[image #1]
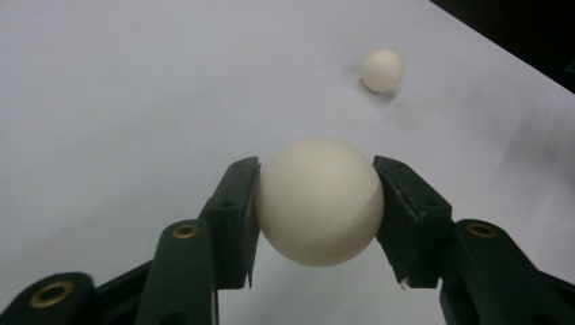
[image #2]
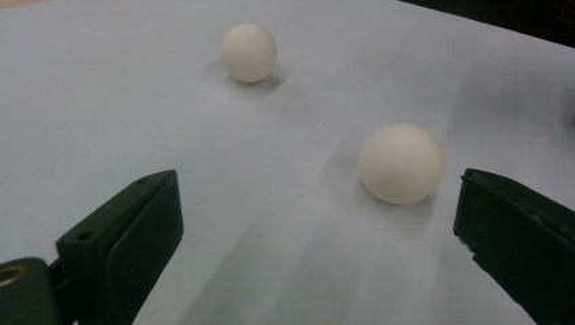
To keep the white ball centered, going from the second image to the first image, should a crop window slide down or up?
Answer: Up.
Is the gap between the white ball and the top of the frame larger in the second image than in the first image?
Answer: Yes.
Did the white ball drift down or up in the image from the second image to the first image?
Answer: Up.
